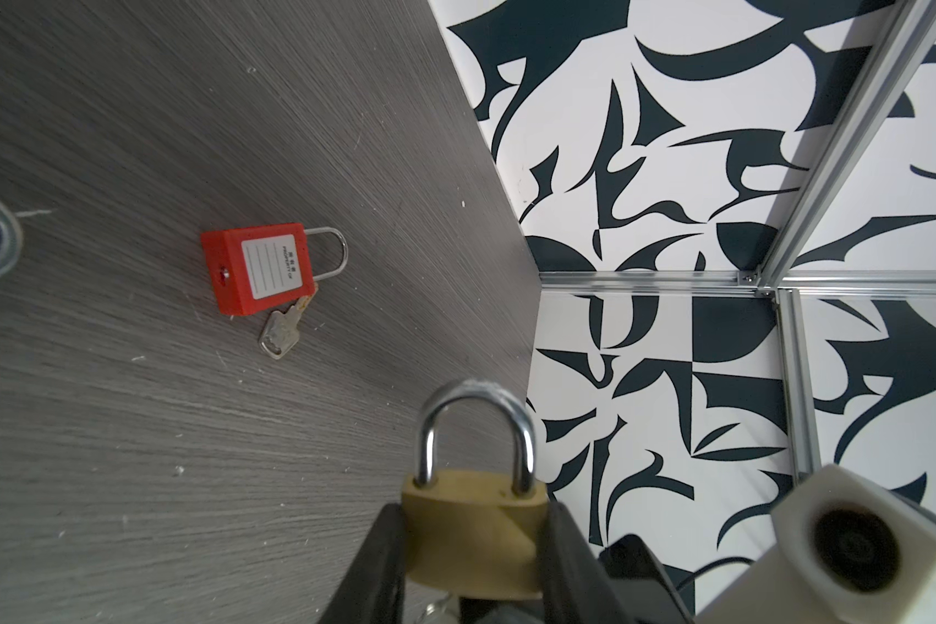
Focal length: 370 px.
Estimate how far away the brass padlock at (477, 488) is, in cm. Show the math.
True span ≈ 3.5 cm
Edge pixels: (404, 483), (546, 494)
Apparent span = √((546 − 404)² + (494 − 483)²) = 142 px
Distance = focal length × true span / apparent span = 370 × 3.5 / 142 = 9.1 cm
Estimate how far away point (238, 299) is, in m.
0.179
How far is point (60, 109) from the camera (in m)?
0.135
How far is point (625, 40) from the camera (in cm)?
40.0
